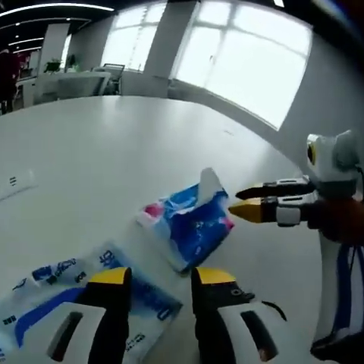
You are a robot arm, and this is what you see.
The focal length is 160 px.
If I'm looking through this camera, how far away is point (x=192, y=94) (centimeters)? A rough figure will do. Its depth is about 232 centimeters.
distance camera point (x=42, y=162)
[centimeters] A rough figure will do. I'd estimate 23 centimeters.
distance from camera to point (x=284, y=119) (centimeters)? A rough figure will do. It's about 158 centimeters away.
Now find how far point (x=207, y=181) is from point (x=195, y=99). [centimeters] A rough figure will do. roughly 247 centimeters
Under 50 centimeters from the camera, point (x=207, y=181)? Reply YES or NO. YES
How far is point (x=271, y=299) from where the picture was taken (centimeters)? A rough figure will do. About 17 centimeters from the camera.
